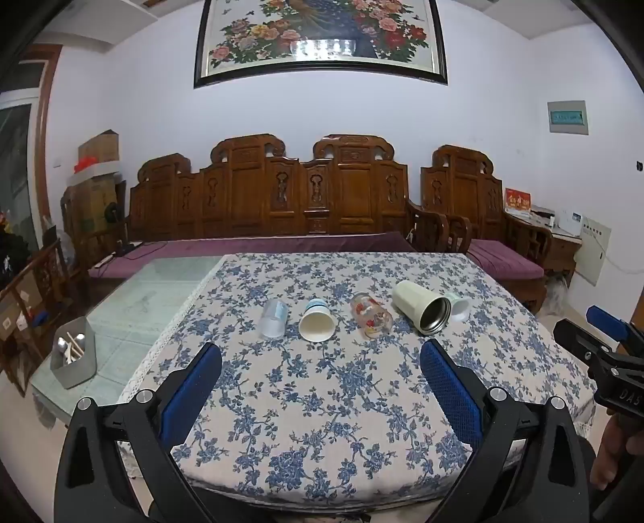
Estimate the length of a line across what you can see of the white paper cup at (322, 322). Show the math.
Physical size ~ 7.1 cm
Endpoints: (302, 315), (335, 327)
Size in the image = sqrt((335 - 302)**2 + (327 - 315)**2) = 35 px
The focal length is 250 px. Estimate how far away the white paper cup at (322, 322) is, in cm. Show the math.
Depth = focal length * physical size / size in the image = 250 * 7.1 / 35 = 50.7 cm
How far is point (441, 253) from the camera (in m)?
0.937
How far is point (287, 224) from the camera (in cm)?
154.1
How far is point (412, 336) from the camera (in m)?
0.492
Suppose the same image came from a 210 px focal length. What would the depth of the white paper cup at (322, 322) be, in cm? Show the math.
Depth = focal length * physical size / size in the image = 210 * 7.1 / 35 = 42.6 cm
